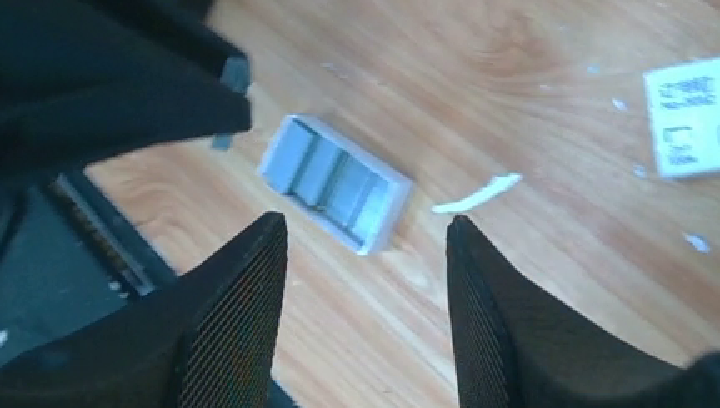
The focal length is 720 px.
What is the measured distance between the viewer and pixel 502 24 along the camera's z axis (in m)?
0.237

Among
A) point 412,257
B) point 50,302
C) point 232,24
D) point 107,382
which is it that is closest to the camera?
point 107,382

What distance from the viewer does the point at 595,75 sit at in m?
0.219

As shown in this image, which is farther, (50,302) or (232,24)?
(50,302)

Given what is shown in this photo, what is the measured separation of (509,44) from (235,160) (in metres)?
0.132

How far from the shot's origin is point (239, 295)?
0.339 feet

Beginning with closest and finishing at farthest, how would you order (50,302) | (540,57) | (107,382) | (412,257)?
(107,382), (540,57), (412,257), (50,302)

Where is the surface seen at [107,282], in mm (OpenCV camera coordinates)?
(-122, 37, 359)

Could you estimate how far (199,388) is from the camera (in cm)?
8.5

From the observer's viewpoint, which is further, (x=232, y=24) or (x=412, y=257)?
(x=232, y=24)

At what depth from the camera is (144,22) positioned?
0.628 feet

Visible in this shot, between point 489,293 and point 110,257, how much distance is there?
0.300 m

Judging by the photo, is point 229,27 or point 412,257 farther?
point 229,27

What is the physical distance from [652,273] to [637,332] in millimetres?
18

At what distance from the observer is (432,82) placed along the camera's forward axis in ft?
0.829

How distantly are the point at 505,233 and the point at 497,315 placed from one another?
149 mm

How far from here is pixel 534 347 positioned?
0.081 meters

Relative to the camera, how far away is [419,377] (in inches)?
10.10

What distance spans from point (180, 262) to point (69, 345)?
0.249 metres

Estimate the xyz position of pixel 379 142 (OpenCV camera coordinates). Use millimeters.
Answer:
(8, -23, 266)

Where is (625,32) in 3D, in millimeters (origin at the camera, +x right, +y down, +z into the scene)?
(82, -53, 213)

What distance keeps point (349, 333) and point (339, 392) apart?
2.2cm

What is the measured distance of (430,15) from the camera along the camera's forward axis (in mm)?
253
